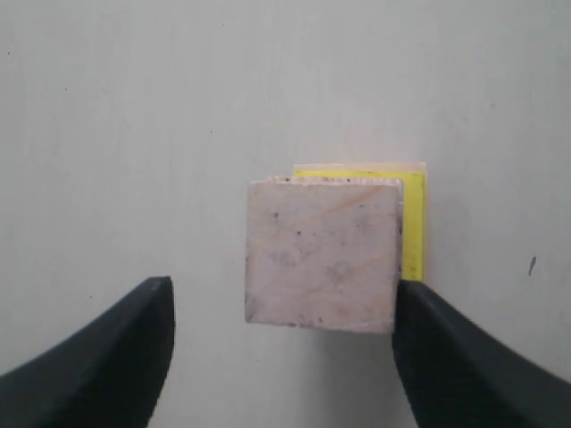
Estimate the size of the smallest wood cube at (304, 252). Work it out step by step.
Physical size ~ 4.1 cm
Endpoints: (246, 251), (399, 256)
Apparent size = sqrt((399 - 246)**2 + (256 - 251)**2) = 153 px
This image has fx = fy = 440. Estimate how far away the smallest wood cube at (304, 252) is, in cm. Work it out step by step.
Distance from the camera = focal length * physical size / apparent size = 440 * 4.1 / 153 = 11.8 cm
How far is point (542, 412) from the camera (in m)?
0.06
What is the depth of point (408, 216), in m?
0.20
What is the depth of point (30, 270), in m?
0.41
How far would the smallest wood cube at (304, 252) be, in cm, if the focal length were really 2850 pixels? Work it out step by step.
Distance from the camera = focal length * physical size / apparent size = 2850 * 4.1 / 153 = 76.4 cm
